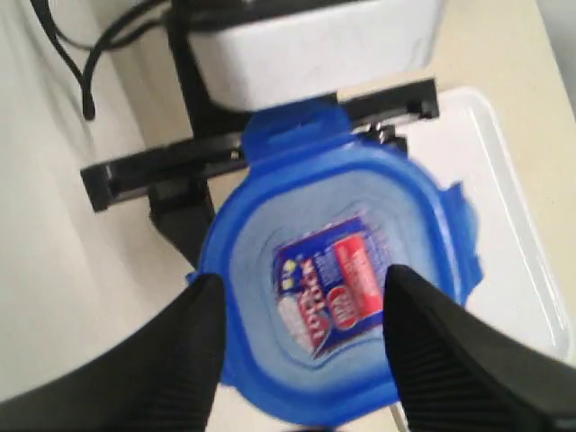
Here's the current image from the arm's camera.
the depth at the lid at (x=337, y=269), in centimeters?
14.7 centimeters
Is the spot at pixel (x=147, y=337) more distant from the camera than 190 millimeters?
No
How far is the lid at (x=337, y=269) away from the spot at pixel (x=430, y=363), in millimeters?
63 millimeters
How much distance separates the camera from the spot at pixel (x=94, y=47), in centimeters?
28.3 centimeters
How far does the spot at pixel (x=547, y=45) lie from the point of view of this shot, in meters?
0.482 meters
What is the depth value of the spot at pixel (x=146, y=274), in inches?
11.1 inches
